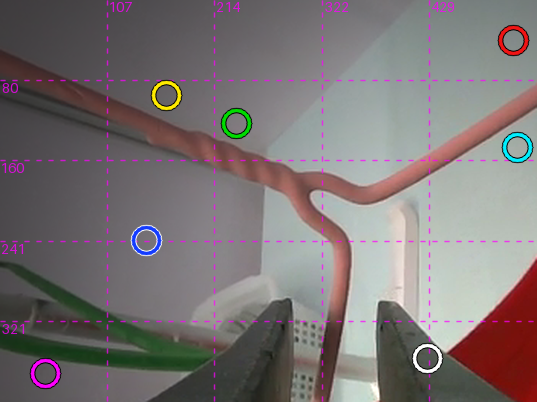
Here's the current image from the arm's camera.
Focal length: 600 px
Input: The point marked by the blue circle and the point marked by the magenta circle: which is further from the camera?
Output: The point marked by the blue circle.
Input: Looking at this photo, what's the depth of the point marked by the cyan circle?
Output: 53.8 cm.
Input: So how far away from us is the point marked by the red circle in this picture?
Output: 58.6 cm.
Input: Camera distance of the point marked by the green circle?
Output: 103.2 cm.
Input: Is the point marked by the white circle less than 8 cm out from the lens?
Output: No.
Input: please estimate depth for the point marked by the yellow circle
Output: 97.9 cm.
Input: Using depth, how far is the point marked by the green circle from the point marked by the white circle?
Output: 94.9 cm.
